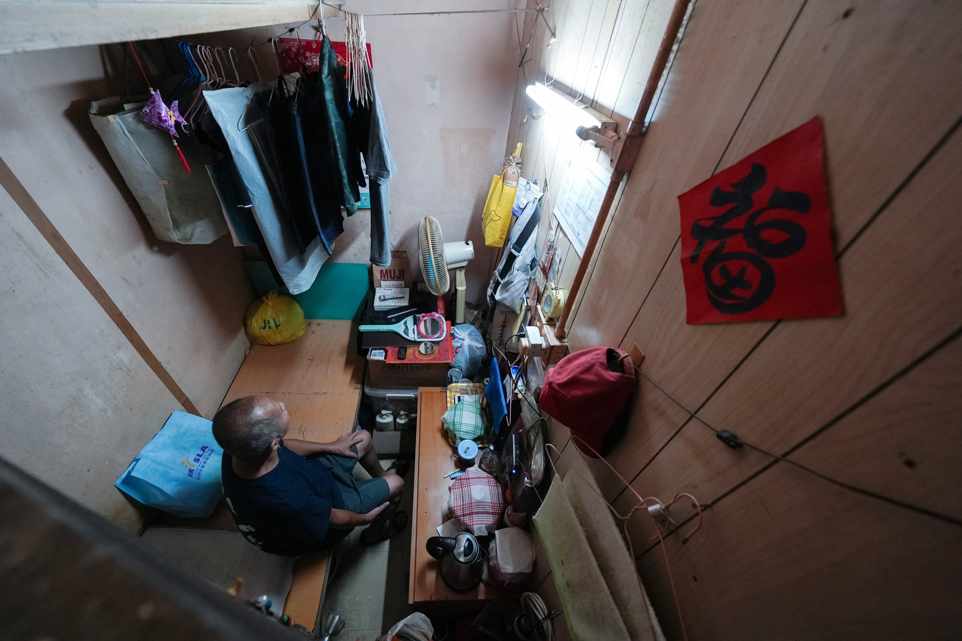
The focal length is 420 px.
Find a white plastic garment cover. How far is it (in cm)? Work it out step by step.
Pixel: (260, 190)
Edges: (221, 90), (304, 290)
Apparent size = √((304 - 221)² + (290 - 90)²) = 217 px
Physical size ≈ 73.0 cm
Depth = focal length × physical size / apparent size = 420 × 73.0 / 217 = 141.3 cm
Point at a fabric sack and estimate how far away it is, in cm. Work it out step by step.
Pixel: (161, 174)
Edges: (101, 101), (213, 241)
Apparent size = √((213 - 101)² + (241 - 101)²) = 179 px
Physical size ≈ 56.5 cm
Depth = focal length × physical size / apparent size = 420 × 56.5 / 179 = 132.6 cm
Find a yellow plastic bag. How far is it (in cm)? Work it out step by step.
Pixel: (501, 201)
Edges: (489, 246), (519, 142)
Apparent size = √((519 - 489)² + (246 - 142)²) = 108 px
Physical size ≈ 45.2 cm
Depth = focal length × physical size / apparent size = 420 × 45.2 / 108 = 175.8 cm
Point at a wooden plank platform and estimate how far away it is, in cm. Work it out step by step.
Pixel: (433, 504)
Edges: (427, 387), (441, 601)
Apparent size = √((441 - 427)² + (601 - 387)²) = 214 px
Physical size ≈ 81.8 cm
Depth = focal length × physical size / apparent size = 420 × 81.8 / 214 = 160.5 cm
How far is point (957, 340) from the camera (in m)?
0.526
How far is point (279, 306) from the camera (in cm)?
209.6
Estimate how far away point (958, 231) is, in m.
0.523
